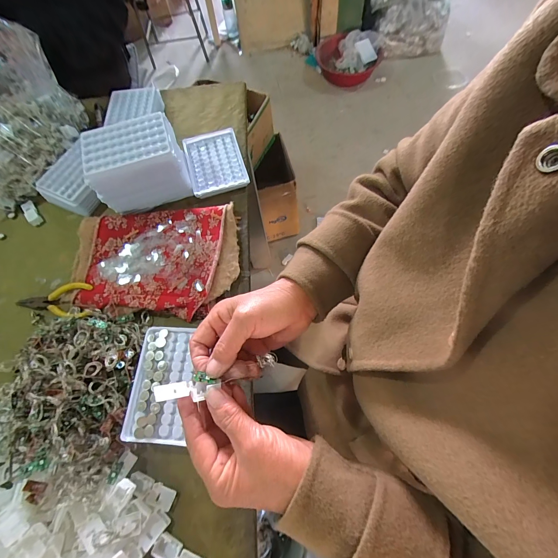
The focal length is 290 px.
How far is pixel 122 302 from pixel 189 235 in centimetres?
13.3

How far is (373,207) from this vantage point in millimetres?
312

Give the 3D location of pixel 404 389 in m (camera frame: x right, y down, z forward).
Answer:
(0.100, 0.087, 0.226)

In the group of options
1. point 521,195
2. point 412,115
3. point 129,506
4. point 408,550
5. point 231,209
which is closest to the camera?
point 521,195

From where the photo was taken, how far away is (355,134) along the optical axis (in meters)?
1.483

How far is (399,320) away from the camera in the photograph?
23.0 centimetres

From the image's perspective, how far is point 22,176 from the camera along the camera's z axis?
1.567 ft

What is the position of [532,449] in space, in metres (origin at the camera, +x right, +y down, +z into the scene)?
(0.136, 0.091, 0.153)

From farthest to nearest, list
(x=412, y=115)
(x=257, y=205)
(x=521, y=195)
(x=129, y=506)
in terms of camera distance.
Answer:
(x=412, y=115)
(x=257, y=205)
(x=129, y=506)
(x=521, y=195)

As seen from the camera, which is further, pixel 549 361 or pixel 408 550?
pixel 408 550

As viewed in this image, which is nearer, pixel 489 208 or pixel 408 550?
pixel 489 208

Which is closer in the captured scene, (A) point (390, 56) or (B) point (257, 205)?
(B) point (257, 205)

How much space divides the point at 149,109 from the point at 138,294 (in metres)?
0.405

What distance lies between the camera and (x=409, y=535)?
0.192m

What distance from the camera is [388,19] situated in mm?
1431

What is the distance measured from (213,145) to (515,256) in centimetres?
49.2

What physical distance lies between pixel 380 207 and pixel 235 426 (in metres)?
0.256

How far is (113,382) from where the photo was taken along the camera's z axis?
14.04 inches

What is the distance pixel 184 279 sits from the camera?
40.7 centimetres

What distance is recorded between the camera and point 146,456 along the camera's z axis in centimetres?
33.5

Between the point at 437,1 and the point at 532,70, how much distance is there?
181.6cm

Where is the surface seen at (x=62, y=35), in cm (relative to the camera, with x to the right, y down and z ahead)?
(-49.0, -55.1, 64.7)

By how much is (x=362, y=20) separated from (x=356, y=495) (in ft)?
6.481
